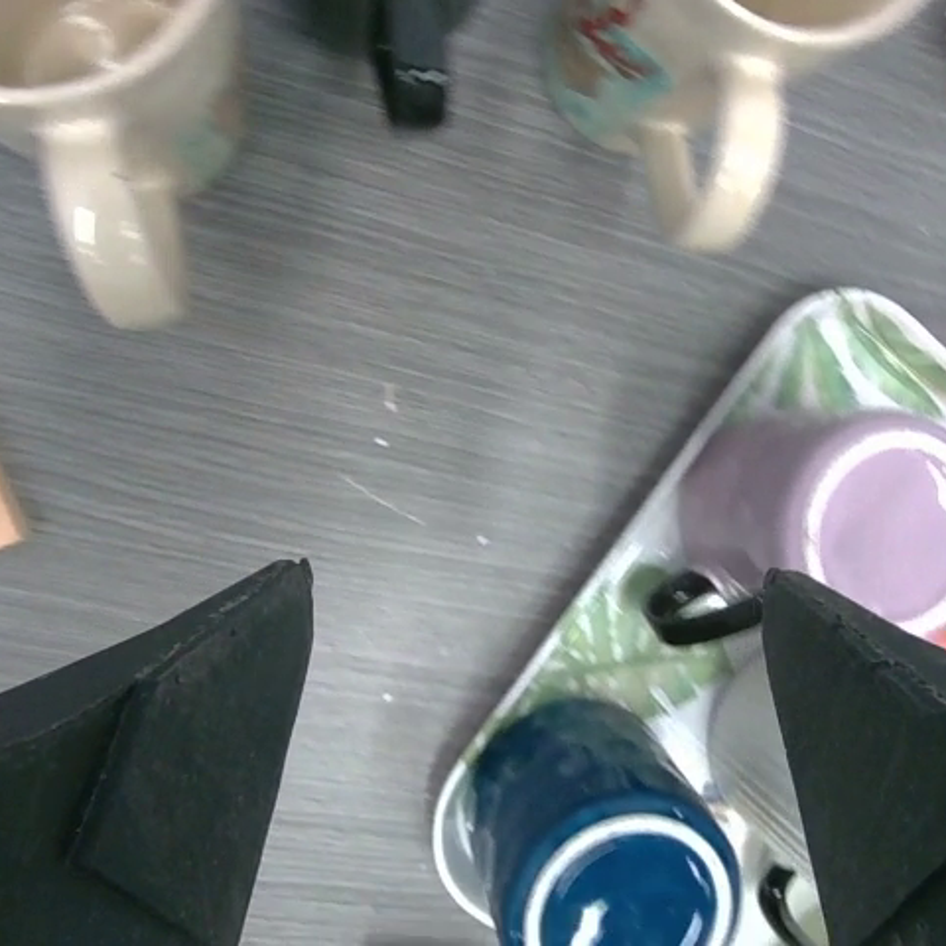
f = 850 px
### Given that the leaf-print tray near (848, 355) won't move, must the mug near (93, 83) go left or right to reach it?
Right.

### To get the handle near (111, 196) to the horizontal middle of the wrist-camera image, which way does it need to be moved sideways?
Right.

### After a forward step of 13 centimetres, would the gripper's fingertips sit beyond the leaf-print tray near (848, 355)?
No.

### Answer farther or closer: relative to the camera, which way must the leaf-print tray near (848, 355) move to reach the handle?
Closer.

